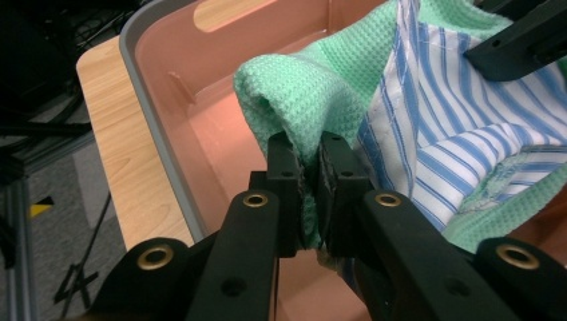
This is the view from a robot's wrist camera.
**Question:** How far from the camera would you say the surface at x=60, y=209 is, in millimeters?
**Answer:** It's about 1042 mm away.

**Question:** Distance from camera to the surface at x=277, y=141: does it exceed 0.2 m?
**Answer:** No.

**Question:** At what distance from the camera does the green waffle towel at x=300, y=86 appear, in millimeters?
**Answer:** It's 99 mm away.

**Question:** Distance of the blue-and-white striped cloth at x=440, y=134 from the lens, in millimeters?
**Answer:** Its depth is about 109 mm.

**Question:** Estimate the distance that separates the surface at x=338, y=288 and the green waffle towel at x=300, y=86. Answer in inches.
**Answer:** About 5.3 in.

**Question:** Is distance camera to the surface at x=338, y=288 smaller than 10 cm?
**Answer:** No.

